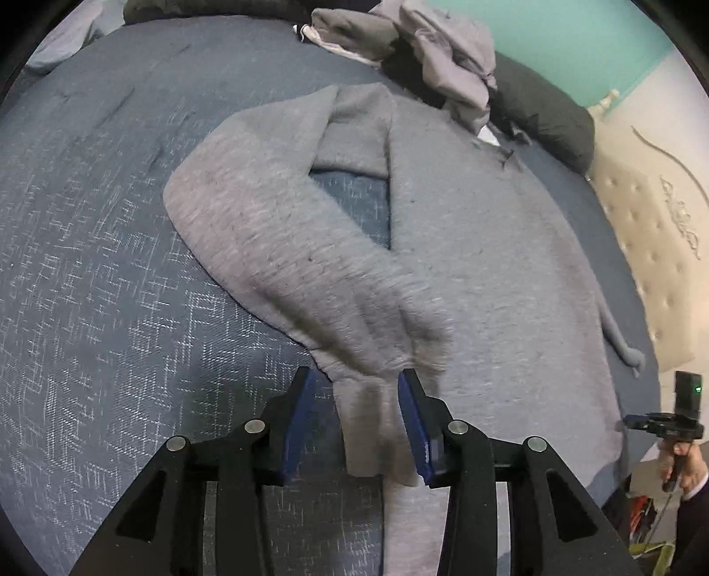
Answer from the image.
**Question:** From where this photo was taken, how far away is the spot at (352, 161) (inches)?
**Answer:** 8.9 in.

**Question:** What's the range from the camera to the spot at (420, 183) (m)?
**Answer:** 0.244 m.

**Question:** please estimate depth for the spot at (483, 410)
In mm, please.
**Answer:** 182 mm.

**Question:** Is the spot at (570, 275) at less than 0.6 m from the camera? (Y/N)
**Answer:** Y.

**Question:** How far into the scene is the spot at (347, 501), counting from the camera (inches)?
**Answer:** 5.1 in.

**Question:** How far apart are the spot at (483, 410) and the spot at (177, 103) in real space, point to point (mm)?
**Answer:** 410 mm.

